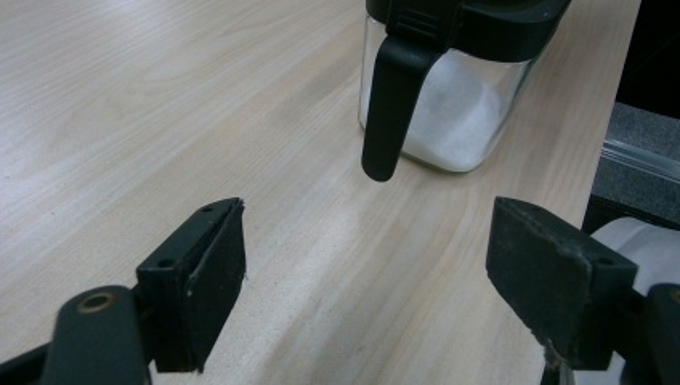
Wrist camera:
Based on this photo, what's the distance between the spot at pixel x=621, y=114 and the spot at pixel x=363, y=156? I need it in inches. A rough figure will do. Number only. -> 48
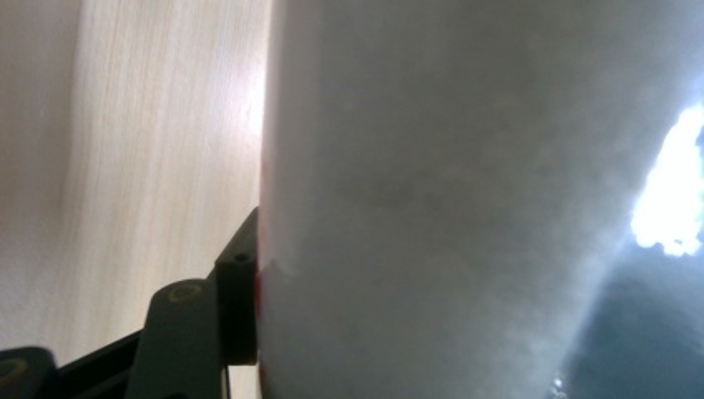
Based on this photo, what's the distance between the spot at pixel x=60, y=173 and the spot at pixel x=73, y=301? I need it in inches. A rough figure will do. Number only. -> 2
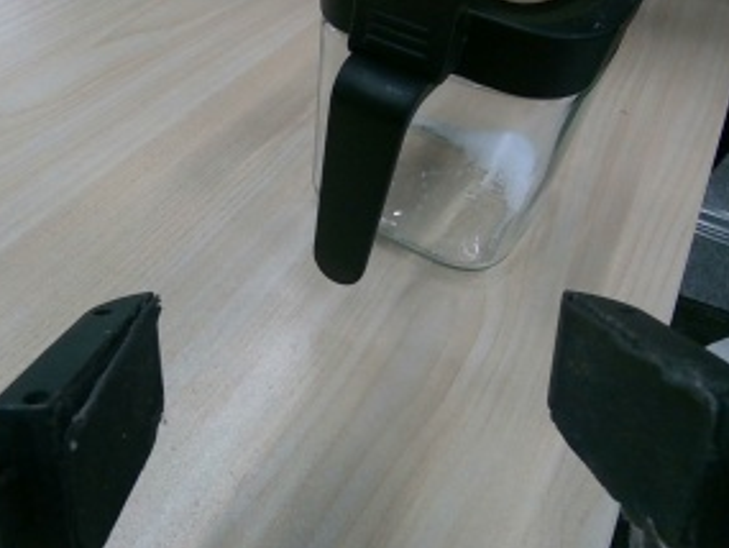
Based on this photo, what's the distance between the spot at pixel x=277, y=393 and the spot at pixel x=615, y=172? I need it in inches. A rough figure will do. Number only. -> 6
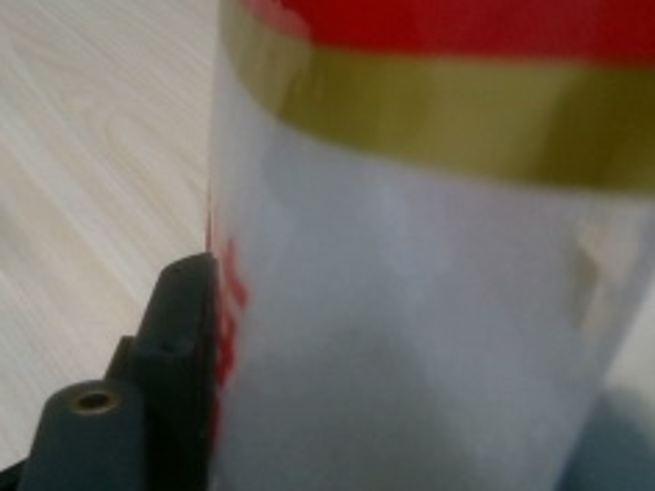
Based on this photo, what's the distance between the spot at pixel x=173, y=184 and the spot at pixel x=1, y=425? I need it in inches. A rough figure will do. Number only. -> 6
